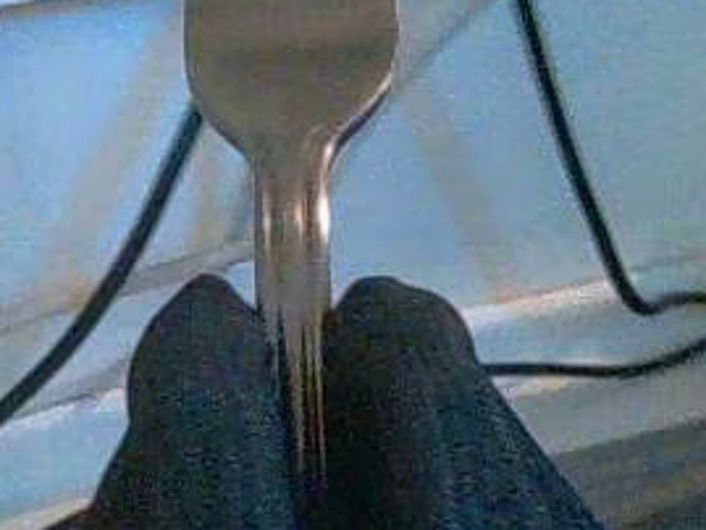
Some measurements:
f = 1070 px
Question: The point at column 620, row 407 or the point at column 316, row 261, farther from camera?
Answer: The point at column 620, row 407 is farther.

Question: How far from the camera would you say the point at column 321, row 148 is?
Answer: 10.9 cm from the camera.

Question: How far does the point at column 56, row 200 lie from the point of view of this shot?
Answer: The depth is 39.5 cm.

Question: How far is the point at column 350, row 491 from where the picture was taken?
Answer: Somewhere near 8.2 cm.

Question: Which one's further back, the point at column 19, row 119 or the fork seen at column 290, row 51?
Answer: That would be the point at column 19, row 119.

Question: How far into the scene is the point at column 221, row 27, counting from the camera?
Answer: Approximately 11.6 cm.

